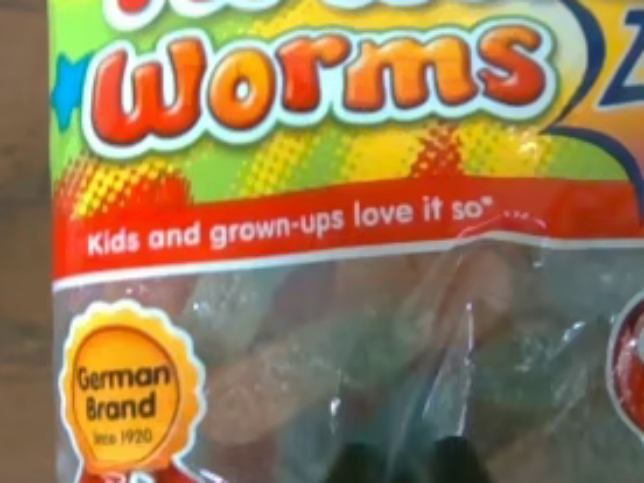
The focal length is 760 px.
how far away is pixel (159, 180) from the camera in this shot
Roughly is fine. 10 centimeters
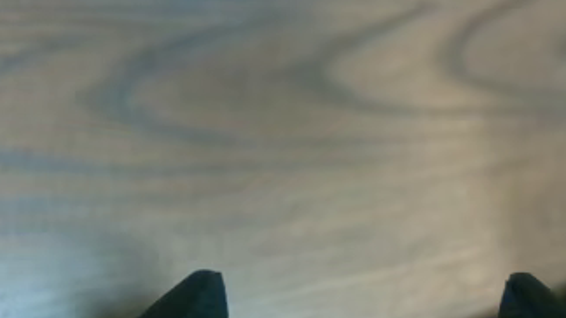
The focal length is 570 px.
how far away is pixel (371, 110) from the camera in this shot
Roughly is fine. 34 centimeters
